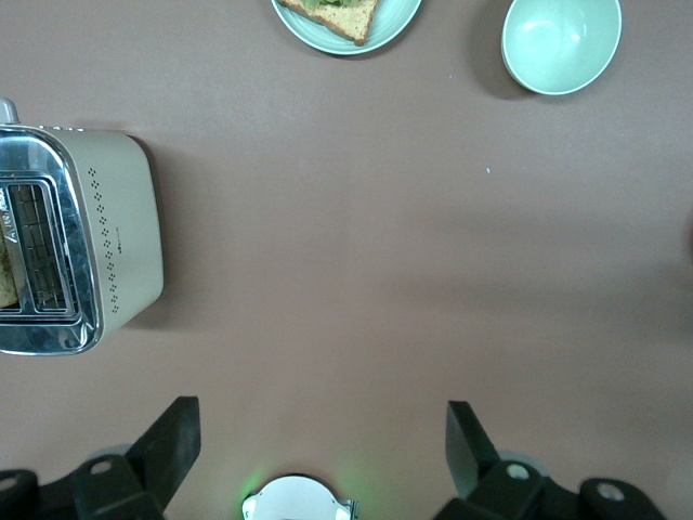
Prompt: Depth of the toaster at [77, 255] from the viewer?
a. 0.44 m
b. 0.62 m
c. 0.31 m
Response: a

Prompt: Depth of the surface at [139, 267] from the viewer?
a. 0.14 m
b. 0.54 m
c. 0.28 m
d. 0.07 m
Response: b

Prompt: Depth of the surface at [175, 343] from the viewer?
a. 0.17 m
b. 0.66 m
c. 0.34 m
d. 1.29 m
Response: b

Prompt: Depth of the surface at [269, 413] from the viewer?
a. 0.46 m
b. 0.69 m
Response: b

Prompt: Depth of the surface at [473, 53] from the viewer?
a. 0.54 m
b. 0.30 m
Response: a

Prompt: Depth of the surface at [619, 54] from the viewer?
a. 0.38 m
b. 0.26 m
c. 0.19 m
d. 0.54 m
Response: d

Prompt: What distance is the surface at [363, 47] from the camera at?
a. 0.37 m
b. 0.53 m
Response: b

